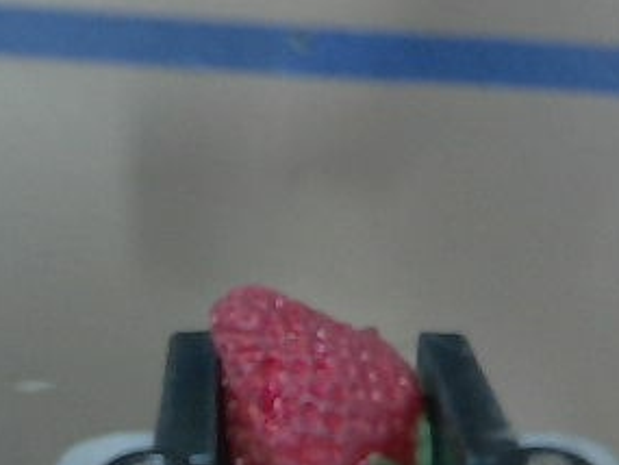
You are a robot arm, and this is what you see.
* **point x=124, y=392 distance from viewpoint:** 21.6 cm
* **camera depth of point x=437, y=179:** 21.1 cm
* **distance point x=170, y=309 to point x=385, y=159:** 5.4 cm
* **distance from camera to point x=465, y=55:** 20.3 cm
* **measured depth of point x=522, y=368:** 22.8 cm
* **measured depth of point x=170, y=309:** 21.1 cm
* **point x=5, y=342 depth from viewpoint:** 20.8 cm
